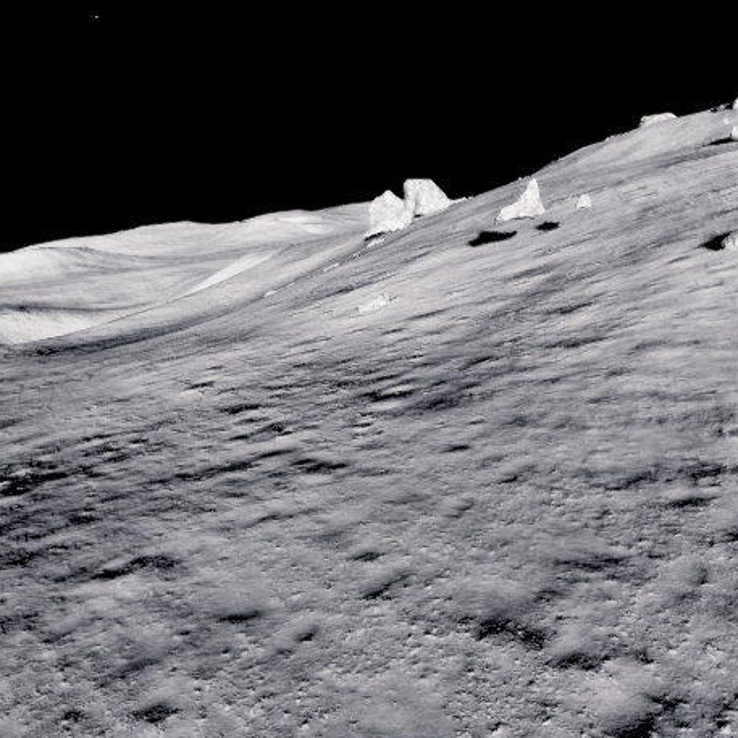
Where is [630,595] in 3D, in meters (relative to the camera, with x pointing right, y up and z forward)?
(3.75, -3.26, 7.31)

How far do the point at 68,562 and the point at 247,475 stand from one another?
4633 mm

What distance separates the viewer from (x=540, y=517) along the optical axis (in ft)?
31.3

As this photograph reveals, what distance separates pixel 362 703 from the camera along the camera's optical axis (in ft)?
21.2

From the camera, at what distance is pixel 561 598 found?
296 inches

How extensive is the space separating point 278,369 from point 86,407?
10640mm

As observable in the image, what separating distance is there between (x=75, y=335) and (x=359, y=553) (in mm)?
80900

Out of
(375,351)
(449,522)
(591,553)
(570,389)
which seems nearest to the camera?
(591,553)

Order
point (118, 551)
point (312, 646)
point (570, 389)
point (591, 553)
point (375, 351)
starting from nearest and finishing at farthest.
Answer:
point (312, 646), point (591, 553), point (118, 551), point (570, 389), point (375, 351)

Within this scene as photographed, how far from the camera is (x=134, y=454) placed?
17.8 metres

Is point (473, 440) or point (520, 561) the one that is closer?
point (520, 561)

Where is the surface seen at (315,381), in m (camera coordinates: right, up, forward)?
(-2.20, -0.59, 21.07)

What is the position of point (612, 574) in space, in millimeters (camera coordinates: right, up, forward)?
(3709, -3146, 7775)

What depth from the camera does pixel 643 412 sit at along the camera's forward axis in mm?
12353

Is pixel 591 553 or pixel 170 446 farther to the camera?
pixel 170 446

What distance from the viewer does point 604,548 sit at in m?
8.37

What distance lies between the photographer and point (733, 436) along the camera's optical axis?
10526 mm

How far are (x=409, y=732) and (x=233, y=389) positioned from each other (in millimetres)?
18541

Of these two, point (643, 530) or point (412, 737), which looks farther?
point (643, 530)

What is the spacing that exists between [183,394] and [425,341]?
1167 centimetres

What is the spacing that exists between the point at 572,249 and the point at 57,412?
28801mm

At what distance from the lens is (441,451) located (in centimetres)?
1296

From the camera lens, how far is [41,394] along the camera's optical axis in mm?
32485
